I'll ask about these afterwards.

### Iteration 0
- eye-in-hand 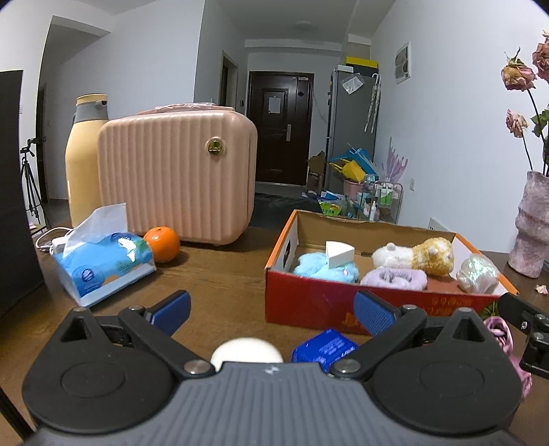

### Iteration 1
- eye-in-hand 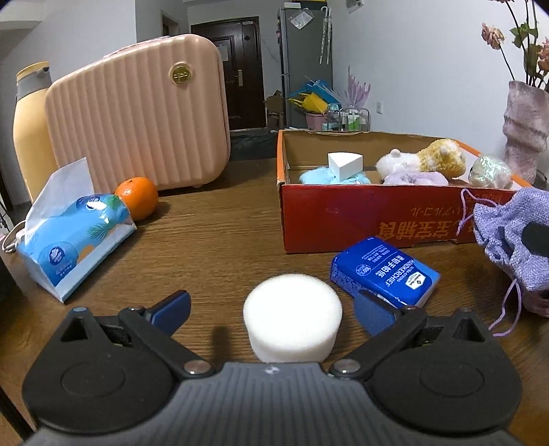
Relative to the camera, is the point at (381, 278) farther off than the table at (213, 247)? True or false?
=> false
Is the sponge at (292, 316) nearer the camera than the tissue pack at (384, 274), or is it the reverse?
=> the sponge
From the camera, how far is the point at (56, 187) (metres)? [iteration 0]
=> 2.83 m
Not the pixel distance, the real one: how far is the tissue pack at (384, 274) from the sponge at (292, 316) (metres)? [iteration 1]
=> 0.08 m
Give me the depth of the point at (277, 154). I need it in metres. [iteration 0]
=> 4.59 m
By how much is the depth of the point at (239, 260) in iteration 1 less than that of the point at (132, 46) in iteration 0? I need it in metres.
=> 1.85 m
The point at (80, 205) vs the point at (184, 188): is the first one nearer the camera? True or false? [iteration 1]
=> true
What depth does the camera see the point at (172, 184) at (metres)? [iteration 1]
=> 0.36 m
